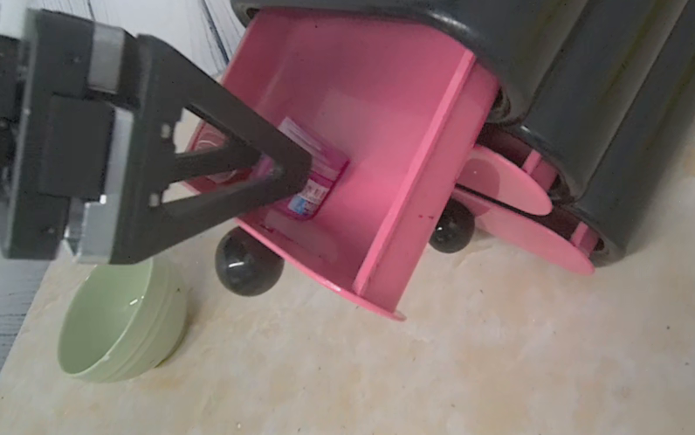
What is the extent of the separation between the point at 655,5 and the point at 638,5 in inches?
0.39

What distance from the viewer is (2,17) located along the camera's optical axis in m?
0.17

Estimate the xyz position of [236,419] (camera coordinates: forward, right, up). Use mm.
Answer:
(431, -75, -131)

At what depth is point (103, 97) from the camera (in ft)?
0.58

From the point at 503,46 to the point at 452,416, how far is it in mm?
202

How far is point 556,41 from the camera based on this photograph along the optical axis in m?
0.20

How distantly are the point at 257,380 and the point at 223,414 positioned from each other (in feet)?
0.11

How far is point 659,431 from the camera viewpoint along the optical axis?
0.25 metres

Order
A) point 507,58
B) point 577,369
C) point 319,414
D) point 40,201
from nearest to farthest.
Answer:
point 40,201
point 507,58
point 577,369
point 319,414

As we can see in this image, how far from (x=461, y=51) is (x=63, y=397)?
52.5 cm

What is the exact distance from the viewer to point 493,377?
316mm

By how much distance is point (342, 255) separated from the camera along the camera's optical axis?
238 millimetres

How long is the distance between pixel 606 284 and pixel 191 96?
0.734ft

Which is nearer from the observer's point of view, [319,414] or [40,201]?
[40,201]

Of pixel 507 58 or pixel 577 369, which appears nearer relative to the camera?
pixel 507 58

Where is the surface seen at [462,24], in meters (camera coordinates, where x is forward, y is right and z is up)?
(0.190, 0.039, 0.060)

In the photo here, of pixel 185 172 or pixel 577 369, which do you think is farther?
pixel 577 369

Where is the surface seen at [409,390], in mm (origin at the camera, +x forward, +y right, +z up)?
(348, 38, -94)

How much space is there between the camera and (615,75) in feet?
0.76

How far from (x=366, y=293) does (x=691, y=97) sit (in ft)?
0.64

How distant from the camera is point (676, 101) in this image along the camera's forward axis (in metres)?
0.27

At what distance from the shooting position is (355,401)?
0.37m

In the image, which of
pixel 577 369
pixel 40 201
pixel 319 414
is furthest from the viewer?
pixel 319 414
